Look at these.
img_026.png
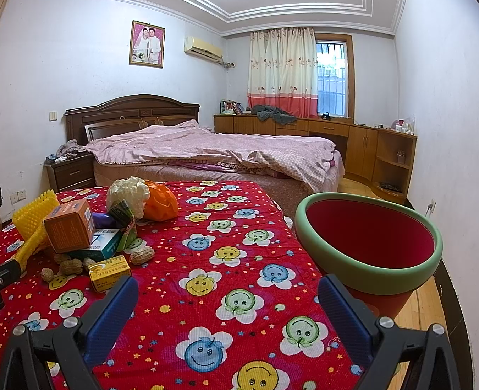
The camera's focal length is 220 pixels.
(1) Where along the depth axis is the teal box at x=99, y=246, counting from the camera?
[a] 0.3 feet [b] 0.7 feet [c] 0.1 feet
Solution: [b] 0.7 feet
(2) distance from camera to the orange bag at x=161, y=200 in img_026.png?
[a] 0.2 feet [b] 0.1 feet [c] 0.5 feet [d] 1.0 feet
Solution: [d] 1.0 feet
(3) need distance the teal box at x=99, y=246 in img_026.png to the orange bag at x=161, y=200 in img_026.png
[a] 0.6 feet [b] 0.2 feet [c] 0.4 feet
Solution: [c] 0.4 feet
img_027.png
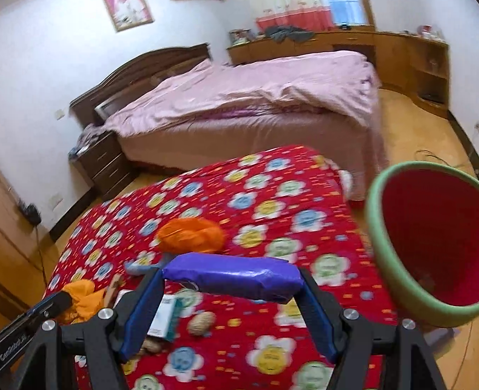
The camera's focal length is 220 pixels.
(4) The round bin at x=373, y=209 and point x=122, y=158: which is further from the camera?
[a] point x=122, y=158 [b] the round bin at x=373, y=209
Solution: [a] point x=122, y=158
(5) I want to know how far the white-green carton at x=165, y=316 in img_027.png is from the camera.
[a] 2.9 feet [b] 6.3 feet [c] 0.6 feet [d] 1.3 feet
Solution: [c] 0.6 feet
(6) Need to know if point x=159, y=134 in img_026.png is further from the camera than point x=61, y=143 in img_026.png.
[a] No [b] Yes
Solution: [b] Yes
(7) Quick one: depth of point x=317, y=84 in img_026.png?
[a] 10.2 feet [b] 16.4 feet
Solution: [a] 10.2 feet
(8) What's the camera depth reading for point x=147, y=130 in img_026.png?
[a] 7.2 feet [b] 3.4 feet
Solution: [a] 7.2 feet
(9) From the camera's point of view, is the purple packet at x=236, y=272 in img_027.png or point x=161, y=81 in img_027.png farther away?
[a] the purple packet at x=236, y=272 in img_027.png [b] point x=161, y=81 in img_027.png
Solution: [b] point x=161, y=81 in img_027.png
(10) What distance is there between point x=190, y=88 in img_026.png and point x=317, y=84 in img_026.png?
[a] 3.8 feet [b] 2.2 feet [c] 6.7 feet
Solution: [c] 6.7 feet
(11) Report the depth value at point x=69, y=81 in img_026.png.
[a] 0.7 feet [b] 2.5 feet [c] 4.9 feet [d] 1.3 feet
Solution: [c] 4.9 feet
